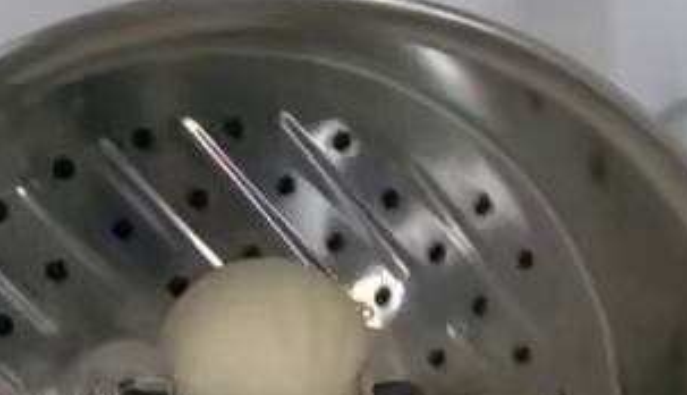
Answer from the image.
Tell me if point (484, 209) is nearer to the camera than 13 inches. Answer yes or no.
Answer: yes
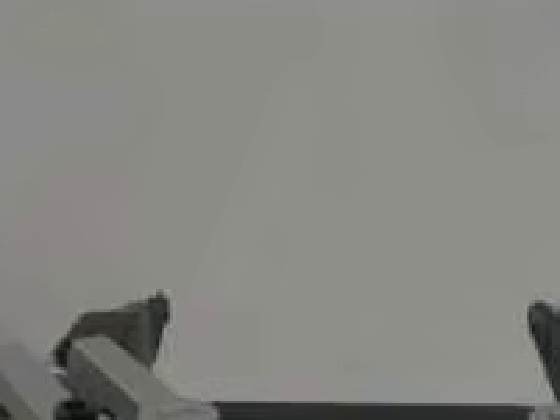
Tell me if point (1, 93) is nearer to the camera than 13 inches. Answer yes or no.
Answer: no
